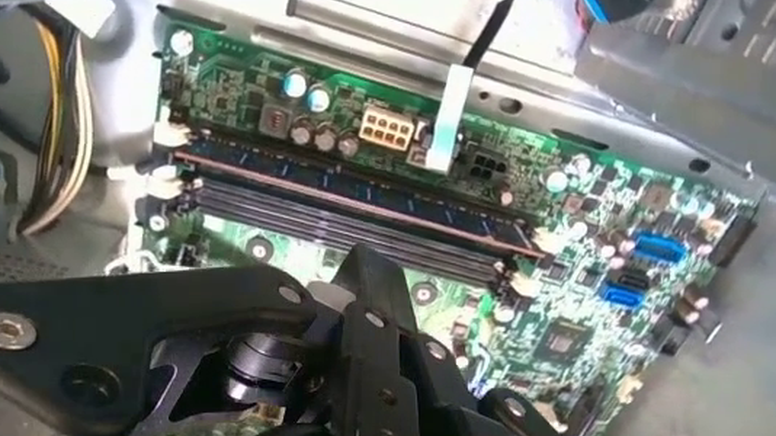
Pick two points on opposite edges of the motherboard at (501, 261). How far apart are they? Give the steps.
Actual span ≈ 23.5 cm
Edges: (174, 146), (712, 336)
Span in pixels = √((712 − 174)² + (336 − 146)²) = 571 px
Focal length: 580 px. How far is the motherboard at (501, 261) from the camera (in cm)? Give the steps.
Depth = focal length × actual span / span in pixels = 580 × 23.5 / 571 = 23.9 cm
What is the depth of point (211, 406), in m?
0.103
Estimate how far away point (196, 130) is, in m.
0.213
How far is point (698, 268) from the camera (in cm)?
24.8
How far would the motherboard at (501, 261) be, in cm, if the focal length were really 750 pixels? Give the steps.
Depth = focal length × actual span / span in pixels = 750 × 23.5 / 571 = 30.9 cm
